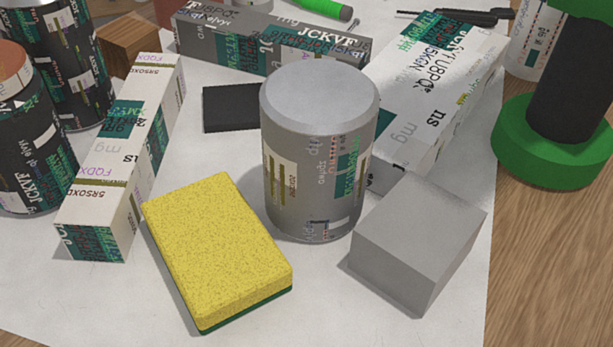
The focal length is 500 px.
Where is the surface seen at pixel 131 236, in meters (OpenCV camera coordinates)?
(-0.123, 0.044, 0.351)

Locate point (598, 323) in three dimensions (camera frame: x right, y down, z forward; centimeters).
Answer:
(18.9, 9.7, 32.2)

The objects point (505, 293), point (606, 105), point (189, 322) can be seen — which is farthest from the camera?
point (606, 105)

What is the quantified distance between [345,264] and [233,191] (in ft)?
0.313

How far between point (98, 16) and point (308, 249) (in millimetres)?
2381

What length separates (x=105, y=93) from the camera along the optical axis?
16.87 inches

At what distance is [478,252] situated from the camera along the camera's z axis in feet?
1.169

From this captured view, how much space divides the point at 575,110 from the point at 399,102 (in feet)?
0.423

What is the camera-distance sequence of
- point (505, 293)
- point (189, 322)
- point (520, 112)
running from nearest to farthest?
point (189, 322)
point (505, 293)
point (520, 112)

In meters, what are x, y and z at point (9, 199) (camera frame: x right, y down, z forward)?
(-0.208, 0.018, 0.350)

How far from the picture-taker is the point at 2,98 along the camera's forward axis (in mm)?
300

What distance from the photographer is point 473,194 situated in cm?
39.5

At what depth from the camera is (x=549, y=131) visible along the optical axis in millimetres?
385

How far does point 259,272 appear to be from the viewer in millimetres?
311

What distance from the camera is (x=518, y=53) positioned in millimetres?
492

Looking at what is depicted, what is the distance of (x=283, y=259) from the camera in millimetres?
319

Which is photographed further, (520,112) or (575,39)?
(520,112)

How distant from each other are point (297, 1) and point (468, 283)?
388mm

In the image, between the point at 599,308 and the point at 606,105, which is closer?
the point at 599,308

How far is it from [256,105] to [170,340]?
22.2 centimetres

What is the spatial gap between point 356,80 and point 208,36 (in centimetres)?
22.9

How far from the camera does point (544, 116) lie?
1.254 feet

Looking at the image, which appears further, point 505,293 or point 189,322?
point 505,293
